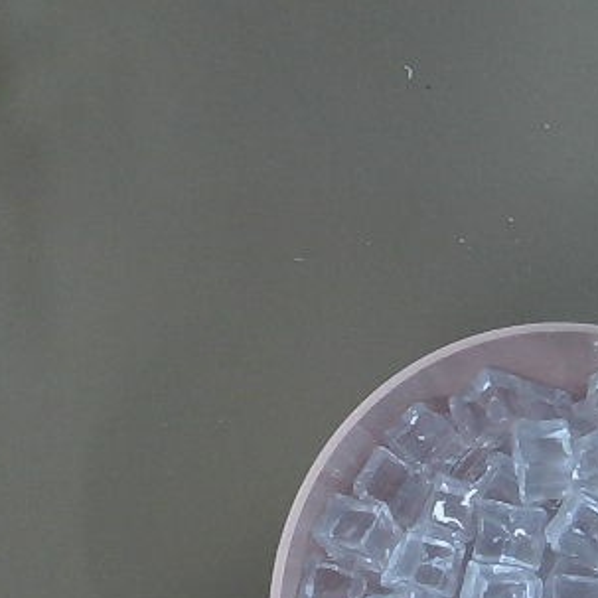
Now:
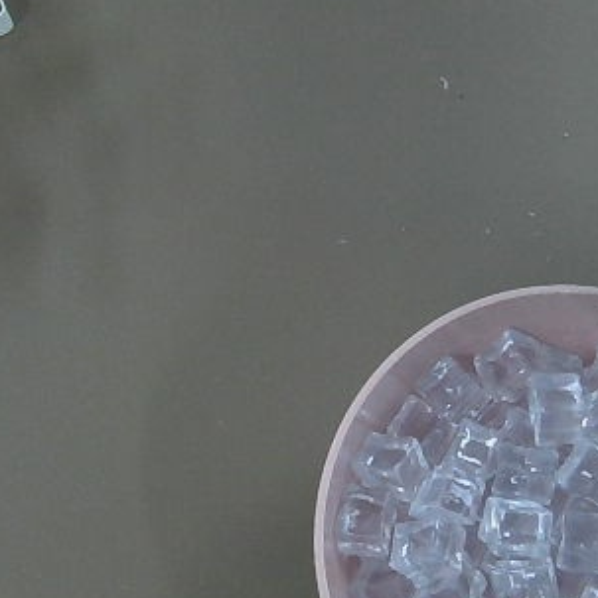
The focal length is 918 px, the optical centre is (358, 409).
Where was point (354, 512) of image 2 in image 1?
[319, 585]
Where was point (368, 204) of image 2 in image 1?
[326, 215]
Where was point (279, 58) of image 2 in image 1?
[220, 50]
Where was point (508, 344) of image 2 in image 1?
[486, 385]
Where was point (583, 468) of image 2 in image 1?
[574, 526]
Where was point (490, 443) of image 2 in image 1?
[469, 497]
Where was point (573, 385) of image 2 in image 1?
[561, 432]
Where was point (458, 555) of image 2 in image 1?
out of view
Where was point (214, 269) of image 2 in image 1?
[156, 297]
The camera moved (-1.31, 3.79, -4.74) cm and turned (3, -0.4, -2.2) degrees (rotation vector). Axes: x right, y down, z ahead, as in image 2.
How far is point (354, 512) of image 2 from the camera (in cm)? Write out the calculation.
Match in image 1: (319, 585)
Lens distortion: small
Without the rotation = (319, 585) rotated by (-3, 0.4, 2.2) degrees = (317, 634)
Shift in y = 634 − 512 = 122 px
Pixels from centre = 634 − 409 = 225 px
Depth = (focal length × move down − pixels from centre × move ahead) ÷ shift = (918 × 3.79 − 225 × (-4.74)) ÷ 122 = (3479.22 − (-1066.5)) ÷ 122 = 4545.72 ÷ 122 = 37.3 cm
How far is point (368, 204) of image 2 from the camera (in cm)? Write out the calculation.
Match in image 1: (326, 215)
Lens distortion: small
Without the rotation = (326, 215) rotated by (-3, 0.4, 2.2) degrees = (339, 264)
Shift in y = 264 − 204 = 60 px
Pixels from centre = 264 − 409 = -145 px
Depth = (focal length × move down − pixels from centre × move ahead) ÷ shift = (918 × 3.79 − (-145) × (-4.74)) ÷ 60 = (3479.22 − 687.3) ÷ 60 = 2791.92 ÷ 60 = 46.5 cm
